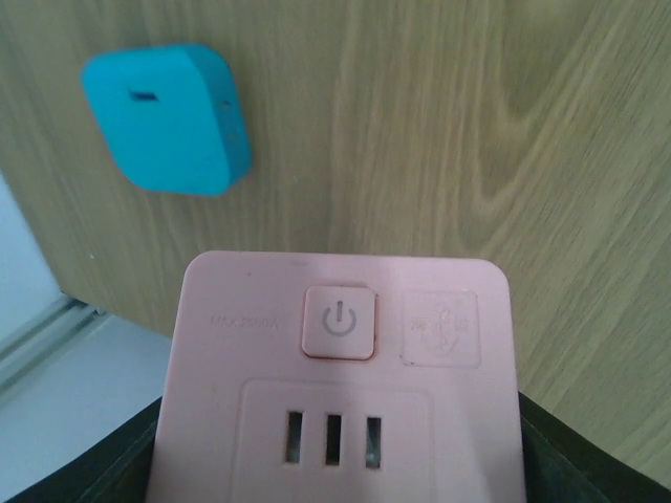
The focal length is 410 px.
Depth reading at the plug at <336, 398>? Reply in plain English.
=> The depth at the plug at <336, 398> is 6.4 cm.
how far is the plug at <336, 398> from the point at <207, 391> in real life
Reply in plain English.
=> The point at <207, 391> and the plug at <336, 398> sit about 2.1 cm from each other.
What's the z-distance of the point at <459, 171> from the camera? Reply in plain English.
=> The distance from the camera to the point at <459, 171> is 14.2 cm.
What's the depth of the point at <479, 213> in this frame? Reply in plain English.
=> In camera coordinates, the point at <479, 213> has a depth of 14.7 cm.
